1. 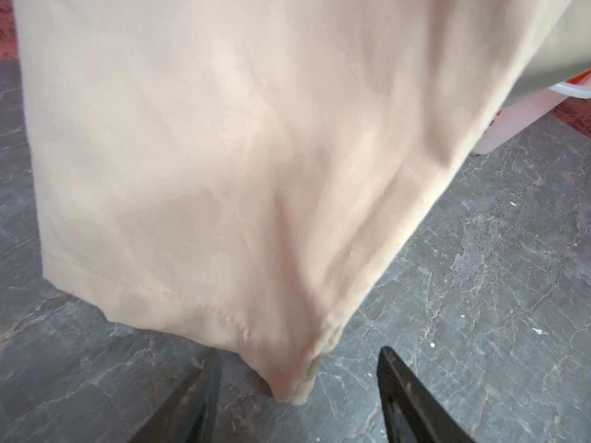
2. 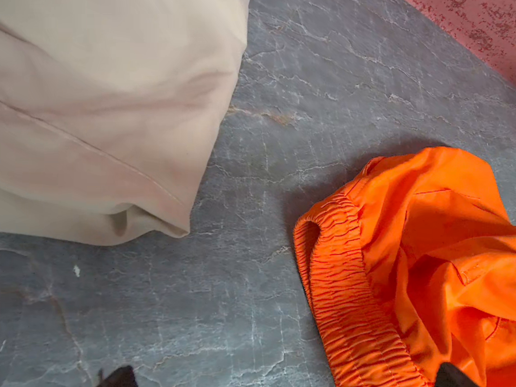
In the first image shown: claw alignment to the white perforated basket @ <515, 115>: 22.9cm to the right, 6.3cm up
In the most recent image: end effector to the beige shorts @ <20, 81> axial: 8.9cm
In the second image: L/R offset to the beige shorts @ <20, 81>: 12.0cm to the left
